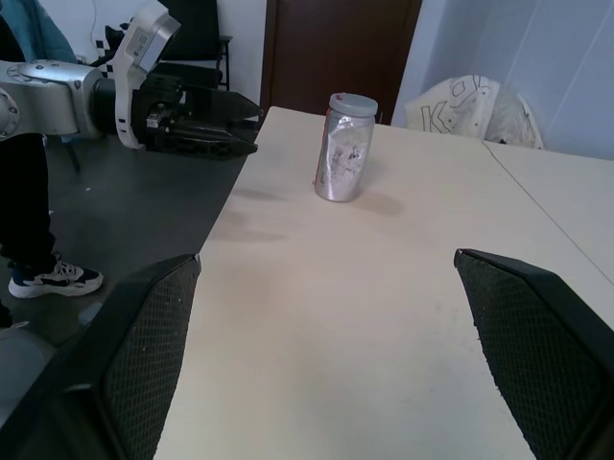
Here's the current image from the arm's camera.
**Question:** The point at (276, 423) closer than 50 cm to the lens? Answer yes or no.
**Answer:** Yes.

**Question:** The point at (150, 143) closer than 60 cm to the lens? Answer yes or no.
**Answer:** Yes.

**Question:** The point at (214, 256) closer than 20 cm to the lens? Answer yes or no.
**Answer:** No.

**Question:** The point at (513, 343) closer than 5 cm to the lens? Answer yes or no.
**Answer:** No.

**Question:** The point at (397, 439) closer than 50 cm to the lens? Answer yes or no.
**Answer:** Yes.

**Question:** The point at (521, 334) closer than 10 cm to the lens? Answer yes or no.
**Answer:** Yes.

